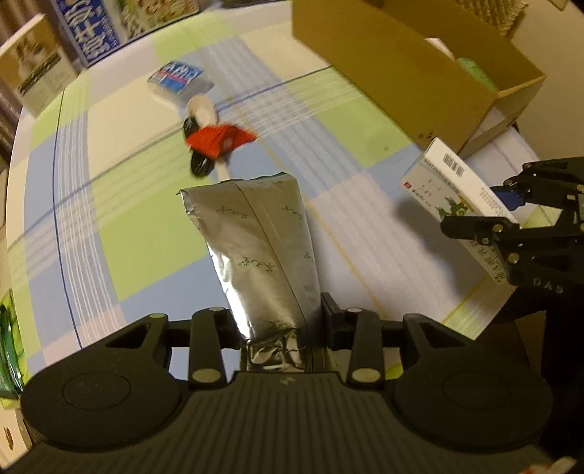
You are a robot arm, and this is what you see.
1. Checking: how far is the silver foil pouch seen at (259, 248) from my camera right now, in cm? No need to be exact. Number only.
12
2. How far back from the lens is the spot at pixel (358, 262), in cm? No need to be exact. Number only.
24
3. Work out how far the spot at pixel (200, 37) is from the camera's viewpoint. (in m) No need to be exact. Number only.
0.39
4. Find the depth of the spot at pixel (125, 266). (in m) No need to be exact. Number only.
0.24
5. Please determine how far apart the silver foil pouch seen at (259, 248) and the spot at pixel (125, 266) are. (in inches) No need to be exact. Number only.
8
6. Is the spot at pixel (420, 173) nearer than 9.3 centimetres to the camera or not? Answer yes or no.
No
